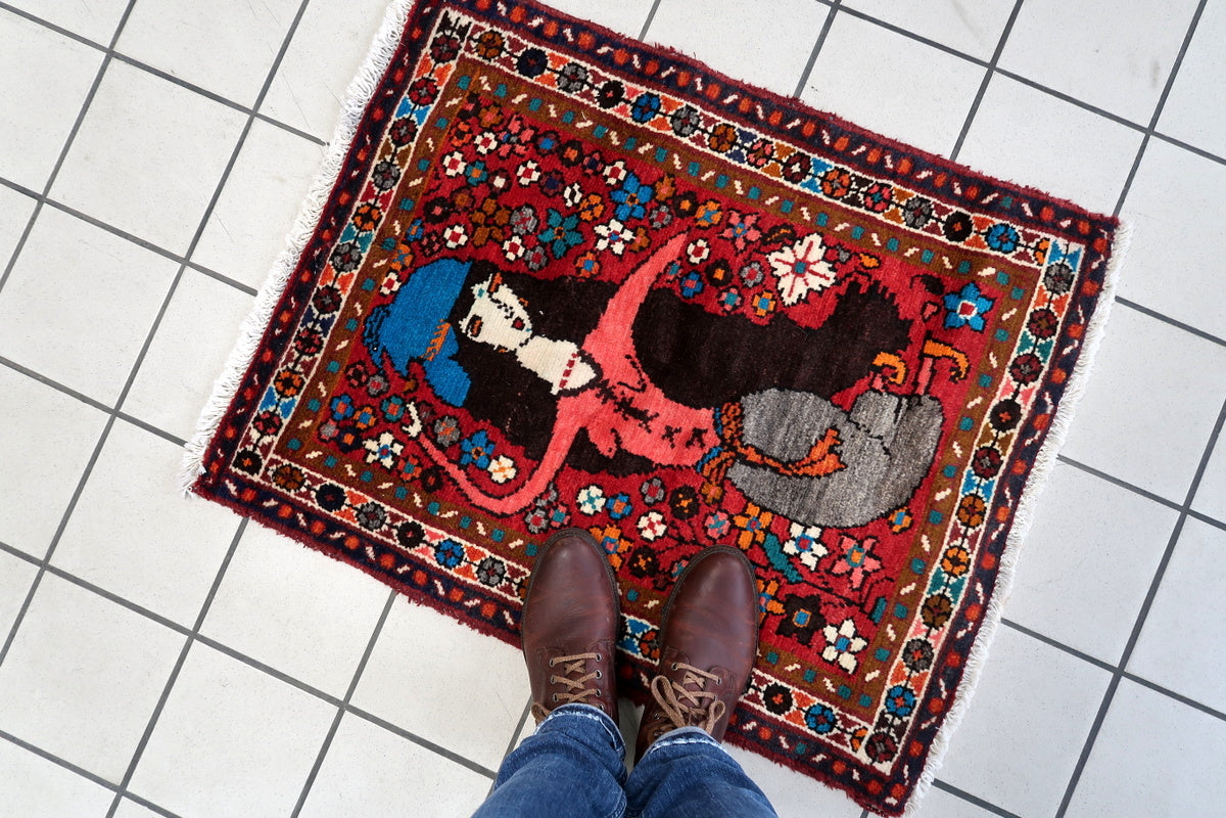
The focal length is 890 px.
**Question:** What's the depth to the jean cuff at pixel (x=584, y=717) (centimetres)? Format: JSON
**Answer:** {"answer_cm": 94.8}

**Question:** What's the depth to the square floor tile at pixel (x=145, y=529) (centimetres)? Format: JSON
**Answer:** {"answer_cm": 107.2}

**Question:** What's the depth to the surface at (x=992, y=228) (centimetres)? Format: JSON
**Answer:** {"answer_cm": 103.4}

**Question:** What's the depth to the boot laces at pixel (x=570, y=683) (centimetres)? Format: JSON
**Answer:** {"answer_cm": 99.1}

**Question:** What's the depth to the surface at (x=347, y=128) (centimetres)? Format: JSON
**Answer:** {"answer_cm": 107.6}

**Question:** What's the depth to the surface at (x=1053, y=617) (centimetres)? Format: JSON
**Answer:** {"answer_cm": 102.6}

